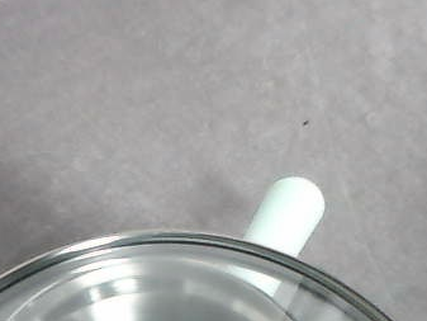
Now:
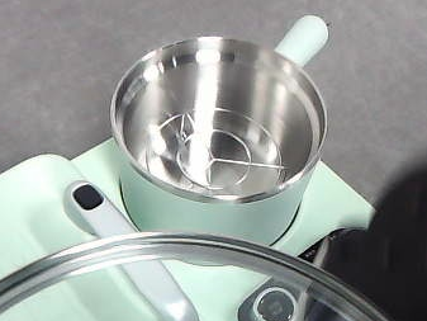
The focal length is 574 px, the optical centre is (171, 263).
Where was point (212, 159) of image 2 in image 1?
out of view
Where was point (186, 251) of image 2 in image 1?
moved
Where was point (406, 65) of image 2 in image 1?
[418, 182]
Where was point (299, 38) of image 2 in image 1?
[280, 224]
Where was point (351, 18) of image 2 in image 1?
[336, 110]
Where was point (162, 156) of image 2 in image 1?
out of view
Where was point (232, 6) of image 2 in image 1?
[171, 101]
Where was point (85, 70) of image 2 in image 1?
out of view
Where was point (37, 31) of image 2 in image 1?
out of view
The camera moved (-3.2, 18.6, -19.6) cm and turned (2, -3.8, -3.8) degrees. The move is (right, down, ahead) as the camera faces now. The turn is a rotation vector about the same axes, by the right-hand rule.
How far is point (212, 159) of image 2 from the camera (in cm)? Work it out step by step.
Match in image 1: out of view, so can't triangulate
Estimated depth: about 47.1 cm
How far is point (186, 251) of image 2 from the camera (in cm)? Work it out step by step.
Match in image 1: it moved, so can't triangulate
Estimated depth: about 17.5 cm
